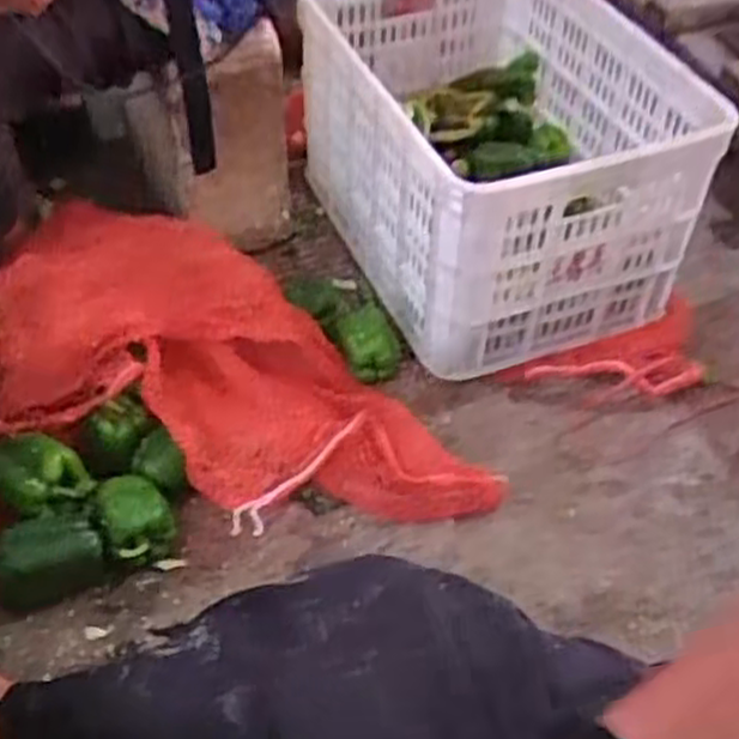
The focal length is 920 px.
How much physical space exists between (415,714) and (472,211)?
567mm

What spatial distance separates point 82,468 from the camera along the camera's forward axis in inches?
38.73

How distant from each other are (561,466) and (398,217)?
348 millimetres

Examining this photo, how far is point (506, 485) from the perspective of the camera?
1023 mm

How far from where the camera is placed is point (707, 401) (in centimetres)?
110.7

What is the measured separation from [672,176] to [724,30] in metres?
0.598

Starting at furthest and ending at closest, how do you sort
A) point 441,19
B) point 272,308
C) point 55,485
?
point 441,19 > point 272,308 > point 55,485

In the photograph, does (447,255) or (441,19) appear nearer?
(447,255)

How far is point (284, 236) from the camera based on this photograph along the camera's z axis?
1.328 m

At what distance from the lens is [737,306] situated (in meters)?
1.231

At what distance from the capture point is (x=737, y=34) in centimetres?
149.5

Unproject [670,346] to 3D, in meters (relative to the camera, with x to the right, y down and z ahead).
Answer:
(0.364, -0.026, 1.148)

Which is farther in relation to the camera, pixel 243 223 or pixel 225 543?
pixel 243 223

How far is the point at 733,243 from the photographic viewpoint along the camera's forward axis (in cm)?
130.4

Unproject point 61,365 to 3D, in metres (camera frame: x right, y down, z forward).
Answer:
(-0.352, -0.004, 1.039)

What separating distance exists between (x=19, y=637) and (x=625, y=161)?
777 millimetres

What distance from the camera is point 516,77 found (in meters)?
1.283

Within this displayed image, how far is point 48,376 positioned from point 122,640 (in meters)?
0.315

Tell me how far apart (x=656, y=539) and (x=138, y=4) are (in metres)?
0.808

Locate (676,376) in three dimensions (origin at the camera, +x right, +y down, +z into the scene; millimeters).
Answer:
(361, 10, 1112)

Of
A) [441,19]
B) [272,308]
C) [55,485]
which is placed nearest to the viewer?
[55,485]

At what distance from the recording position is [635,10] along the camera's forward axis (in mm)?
1523

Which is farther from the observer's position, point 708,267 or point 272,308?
point 708,267
